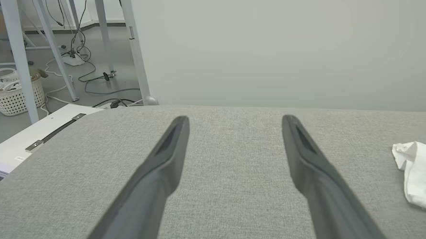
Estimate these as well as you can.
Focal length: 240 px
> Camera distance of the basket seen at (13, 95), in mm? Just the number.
1116
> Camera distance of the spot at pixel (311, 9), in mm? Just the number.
501
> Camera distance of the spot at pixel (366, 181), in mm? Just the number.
251
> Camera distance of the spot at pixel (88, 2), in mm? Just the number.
2578
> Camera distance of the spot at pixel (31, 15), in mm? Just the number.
2452
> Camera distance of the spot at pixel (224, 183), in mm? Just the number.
264
